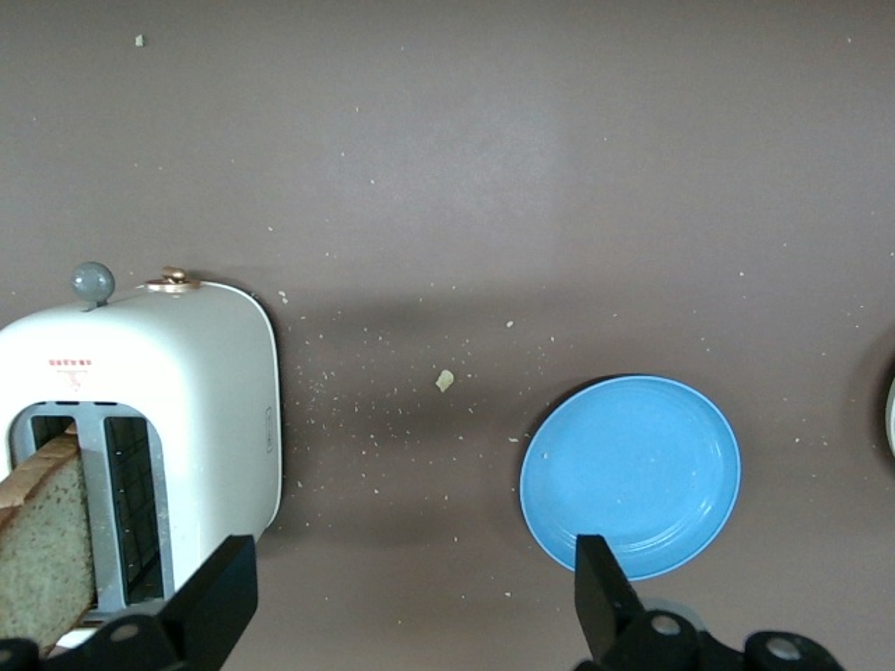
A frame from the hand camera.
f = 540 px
Operator: Side of the bread slice with respect to the end effector: left or right?
Robot: Left
Operator: Is the toaster located at the right of the gripper, in this picture? True or false?
Robot: False
Operator: How much does the wrist need to advance for the fingertips to be even with the blue plate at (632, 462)?
Robot: 32.4 cm
Operator: How much farther forward along the gripper's pointing direction is the bread slice than the fingertips?
Robot: 12.9 cm
Operator: The blue plate right of the gripper? True or false?
Robot: True
Operator: Which one, up or down in the camera frame, makes the tool point straight at the toaster?
Robot: Up
